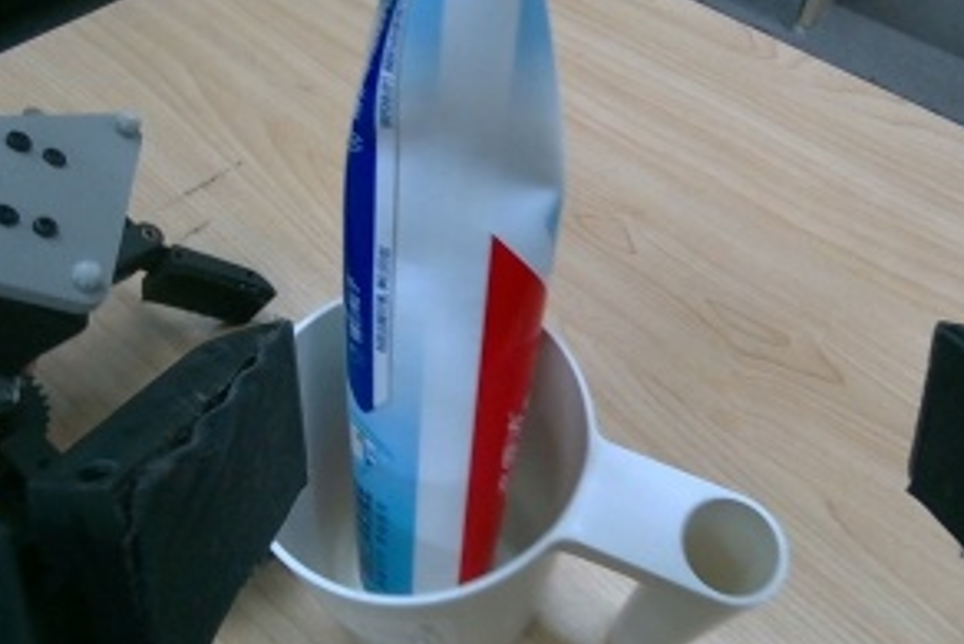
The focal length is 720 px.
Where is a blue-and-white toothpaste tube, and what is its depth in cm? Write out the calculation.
Position in the image: (453, 186)
Endpoints: (347, 247), (551, 256)
Apparent size = √((551 − 347)² + (256 − 247)²) = 204 px
True size ≈ 4.1 cm
Distance = focal length × true size ÷ apparent size = 720 × 4.1 ÷ 204 = 14.5 cm
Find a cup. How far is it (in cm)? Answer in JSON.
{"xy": [609, 506], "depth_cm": 14.3}
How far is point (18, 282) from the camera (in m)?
0.14
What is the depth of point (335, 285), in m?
0.29
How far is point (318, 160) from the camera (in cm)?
32.8
